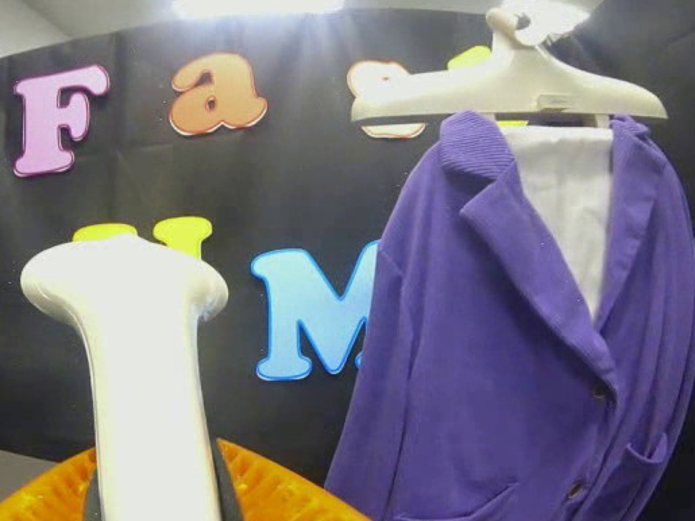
Prompt: Find which of the point at (433, 104) and the point at (424, 16) lies farther from the camera.
Response: The point at (424, 16)

Prompt: Between the point at (440, 393) and the point at (320, 132), what's closest to the camera?
Response: The point at (440, 393)

Prompt: what depth is the point at (119, 142) at
Response: 88.5cm

